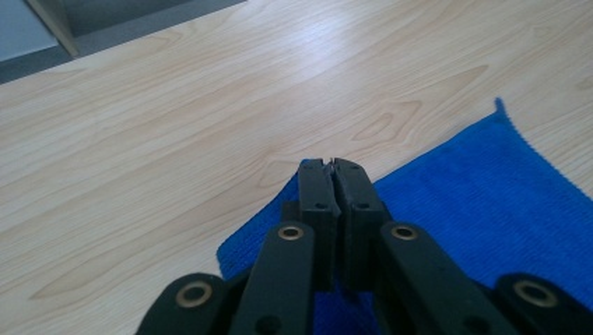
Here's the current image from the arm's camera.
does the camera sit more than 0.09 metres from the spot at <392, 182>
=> Yes.
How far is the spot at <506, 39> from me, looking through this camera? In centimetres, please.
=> 25 centimetres.
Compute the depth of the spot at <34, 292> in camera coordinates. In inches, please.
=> 6 inches.
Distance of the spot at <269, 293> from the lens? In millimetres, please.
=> 53 millimetres.
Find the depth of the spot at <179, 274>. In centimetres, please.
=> 16 centimetres.
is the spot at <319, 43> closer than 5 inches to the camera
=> No.
